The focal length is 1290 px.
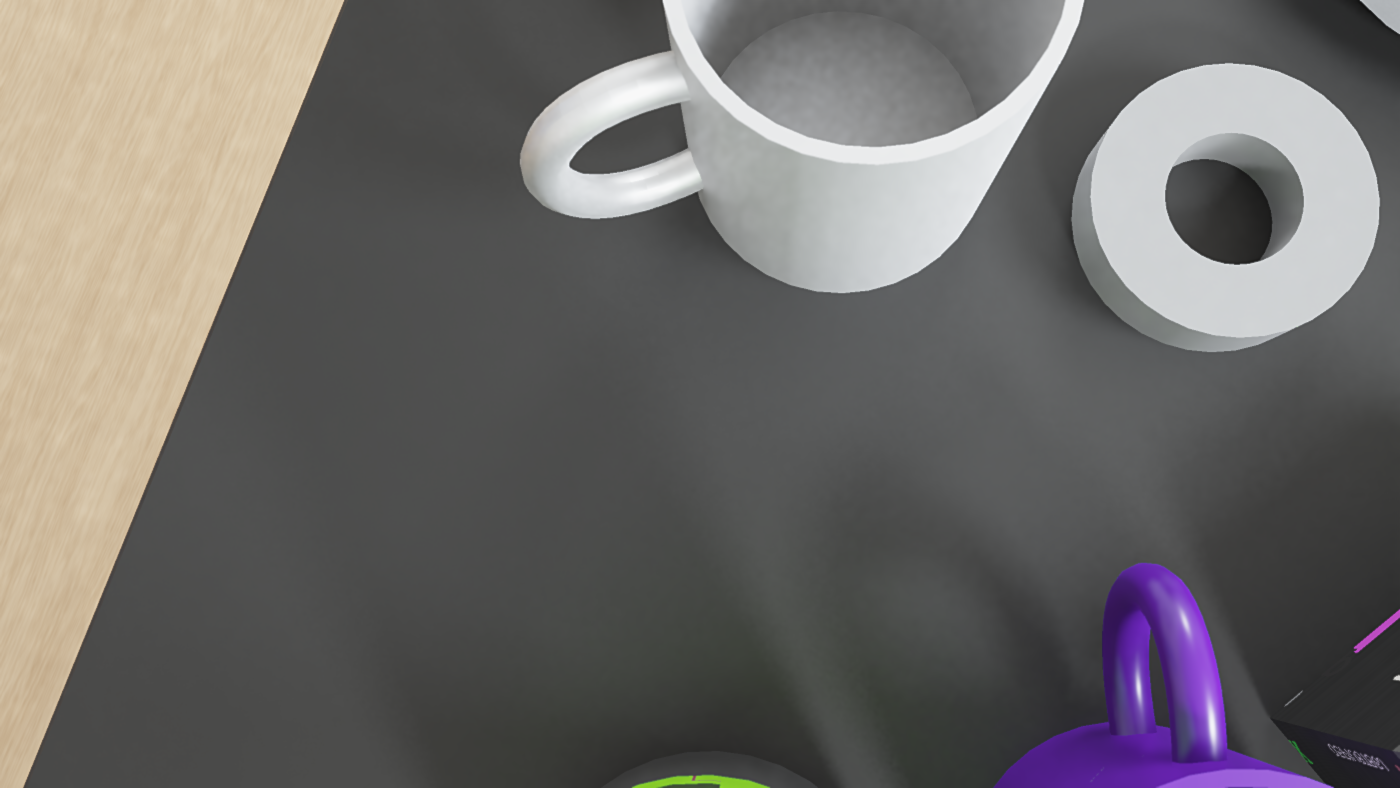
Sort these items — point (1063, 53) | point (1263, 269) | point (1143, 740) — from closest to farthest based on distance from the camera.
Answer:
1. point (1063, 53)
2. point (1143, 740)
3. point (1263, 269)

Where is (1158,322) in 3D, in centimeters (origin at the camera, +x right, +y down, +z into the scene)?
(10.8, -1.7, 30.4)

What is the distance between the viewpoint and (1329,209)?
0.985 ft

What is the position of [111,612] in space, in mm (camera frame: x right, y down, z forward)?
(-146, 54, 320)

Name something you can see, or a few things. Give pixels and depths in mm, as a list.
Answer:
- mug [826, 95]: 326 mm

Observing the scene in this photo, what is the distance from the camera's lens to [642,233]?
327 mm

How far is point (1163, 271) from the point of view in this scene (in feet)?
0.98

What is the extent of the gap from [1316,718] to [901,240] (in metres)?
0.14

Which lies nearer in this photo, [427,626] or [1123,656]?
[1123,656]

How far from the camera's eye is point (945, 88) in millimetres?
325

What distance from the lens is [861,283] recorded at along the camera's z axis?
31.4cm

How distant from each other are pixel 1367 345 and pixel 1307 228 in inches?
1.46

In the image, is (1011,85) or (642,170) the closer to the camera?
(1011,85)

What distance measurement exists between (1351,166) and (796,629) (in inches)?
6.69

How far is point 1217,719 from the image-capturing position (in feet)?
0.78

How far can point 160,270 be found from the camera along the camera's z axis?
112.7 cm

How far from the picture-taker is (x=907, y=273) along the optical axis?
12.50 inches

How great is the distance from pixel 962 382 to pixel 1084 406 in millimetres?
30
